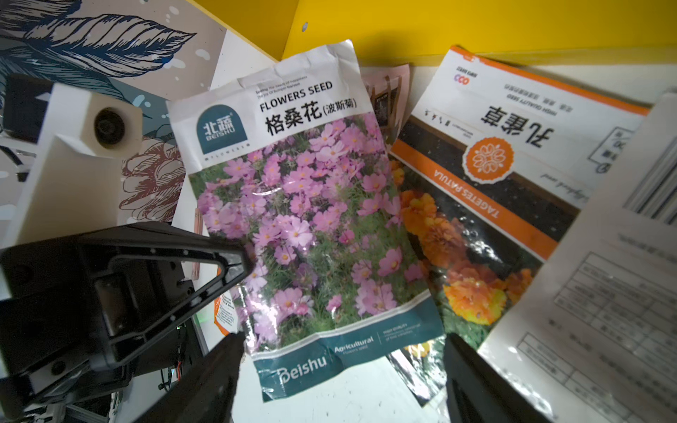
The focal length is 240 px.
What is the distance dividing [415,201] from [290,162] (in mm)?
84

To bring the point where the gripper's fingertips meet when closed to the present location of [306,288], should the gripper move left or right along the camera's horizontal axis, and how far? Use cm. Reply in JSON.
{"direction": "left", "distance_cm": 1.9}

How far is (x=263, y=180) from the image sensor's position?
5.33 inches

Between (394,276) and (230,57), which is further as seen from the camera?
(230,57)

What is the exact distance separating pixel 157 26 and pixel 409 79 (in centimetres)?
54.5

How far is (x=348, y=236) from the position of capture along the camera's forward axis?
0.134 m

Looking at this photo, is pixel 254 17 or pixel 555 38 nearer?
pixel 555 38

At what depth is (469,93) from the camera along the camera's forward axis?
0.467 feet

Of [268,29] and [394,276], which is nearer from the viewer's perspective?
[394,276]

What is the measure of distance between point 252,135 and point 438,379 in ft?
0.555

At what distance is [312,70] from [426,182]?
93 mm

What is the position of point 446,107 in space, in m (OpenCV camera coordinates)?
(0.067, -0.060, 0.150)

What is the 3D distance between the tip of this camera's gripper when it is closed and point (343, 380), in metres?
0.113

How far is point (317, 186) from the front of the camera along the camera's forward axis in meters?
0.134

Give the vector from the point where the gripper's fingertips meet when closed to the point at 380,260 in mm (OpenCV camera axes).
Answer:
(23, -23, 39)

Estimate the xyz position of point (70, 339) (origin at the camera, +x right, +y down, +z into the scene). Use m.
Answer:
(-0.132, 0.060, 0.117)

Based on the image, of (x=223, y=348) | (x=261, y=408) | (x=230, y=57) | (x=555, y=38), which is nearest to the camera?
(x=223, y=348)

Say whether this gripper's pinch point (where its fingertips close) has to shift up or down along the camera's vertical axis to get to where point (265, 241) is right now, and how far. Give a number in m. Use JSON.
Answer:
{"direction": "up", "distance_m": 0.033}

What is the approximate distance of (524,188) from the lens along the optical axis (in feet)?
0.398

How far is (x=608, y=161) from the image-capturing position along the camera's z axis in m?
0.103

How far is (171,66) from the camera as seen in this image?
0.491 meters

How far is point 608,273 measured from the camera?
0.324 feet

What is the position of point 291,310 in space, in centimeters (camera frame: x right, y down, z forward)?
(-2.7, 5.3, 13.4)

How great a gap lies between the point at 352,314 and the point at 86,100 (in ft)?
0.571

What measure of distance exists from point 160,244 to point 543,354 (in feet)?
0.638

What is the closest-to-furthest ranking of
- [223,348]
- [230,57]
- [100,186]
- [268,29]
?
[223,348], [100,186], [268,29], [230,57]

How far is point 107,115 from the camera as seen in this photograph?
134 mm
